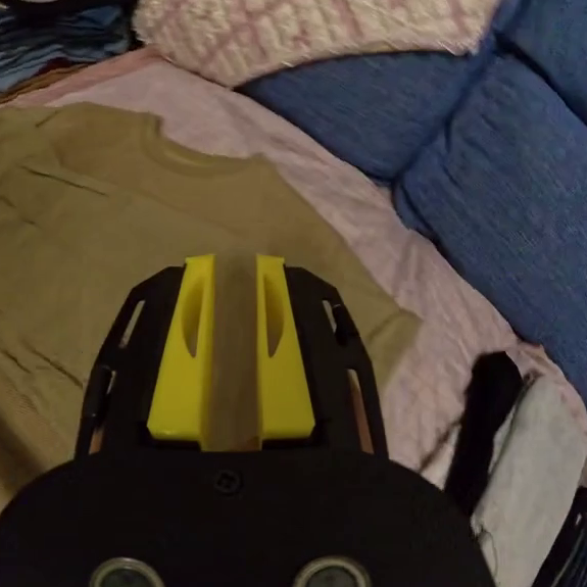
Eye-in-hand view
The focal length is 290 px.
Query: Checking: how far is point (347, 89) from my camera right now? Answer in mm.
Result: 629 mm
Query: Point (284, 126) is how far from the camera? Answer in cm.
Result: 76 cm
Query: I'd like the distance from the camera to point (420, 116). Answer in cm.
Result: 63 cm
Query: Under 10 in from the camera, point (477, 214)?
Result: no
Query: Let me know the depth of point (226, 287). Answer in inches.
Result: 19 in
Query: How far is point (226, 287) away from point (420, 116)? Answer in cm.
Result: 65 cm
